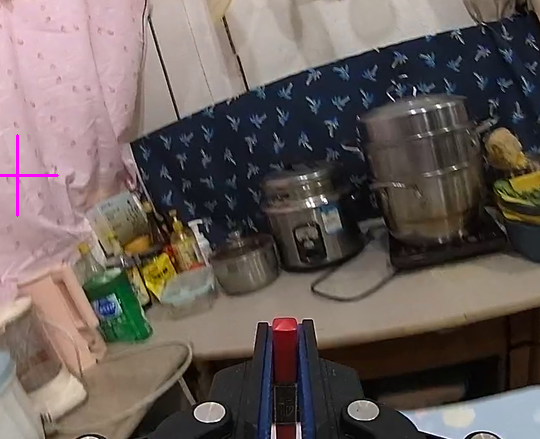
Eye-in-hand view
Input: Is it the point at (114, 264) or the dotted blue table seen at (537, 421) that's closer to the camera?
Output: dotted blue table seen at (537, 421)
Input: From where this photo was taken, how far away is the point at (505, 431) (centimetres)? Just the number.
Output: 38.7
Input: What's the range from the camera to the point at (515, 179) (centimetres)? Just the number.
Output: 78.9
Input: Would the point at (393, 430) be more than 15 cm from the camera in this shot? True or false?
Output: false
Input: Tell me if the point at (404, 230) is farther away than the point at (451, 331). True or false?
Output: true
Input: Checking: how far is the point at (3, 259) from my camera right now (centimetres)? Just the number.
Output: 80.8
